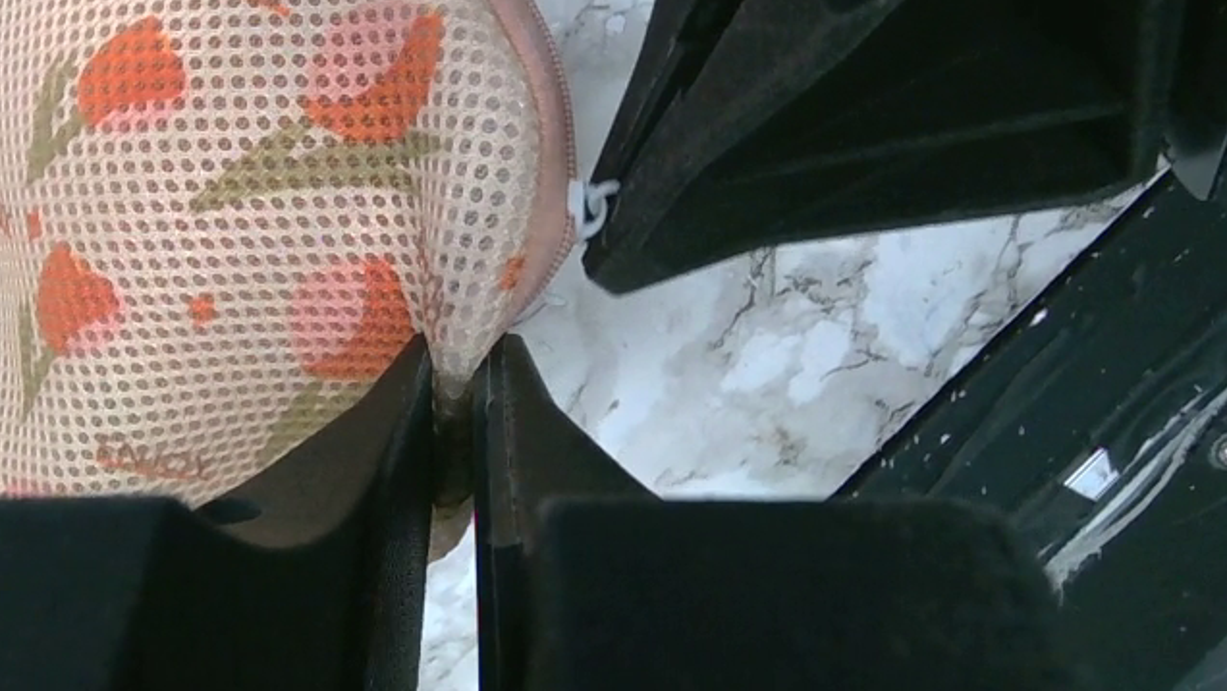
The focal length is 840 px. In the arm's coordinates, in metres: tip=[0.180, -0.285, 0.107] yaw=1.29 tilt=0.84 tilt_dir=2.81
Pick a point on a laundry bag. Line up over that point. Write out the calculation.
Laundry bag: pixel (159, 159)
Going straight down, the gripper lands at: (454, 298)
Gap right in the picture ≈ -0.053 m
Gap up in the picture ≈ 0.034 m
Picture right, in the arm's axes = (cos(yaw), sin(yaw)) = (cos(1.29), sin(1.29)) = (0.277, 0.961)
Picture up, in the arm's axes = (-sin(yaw), cos(yaw)) = (-0.961, 0.277)
Move = gap right × picture right + gap up × picture up = -0.053 × (0.277, 0.961) + 0.034 × (-0.961, 0.277) = (-0.047, -0.042) m
New position = tip + move = (0.180, -0.285) + (-0.047, -0.042) = (0.133, -0.327) m
Distance to move = √((-0.047)² + (-0.042)²) = 0.063 m
Lined up before the move (within 0.02 m)? 0.063 ≥ 0.02, so no
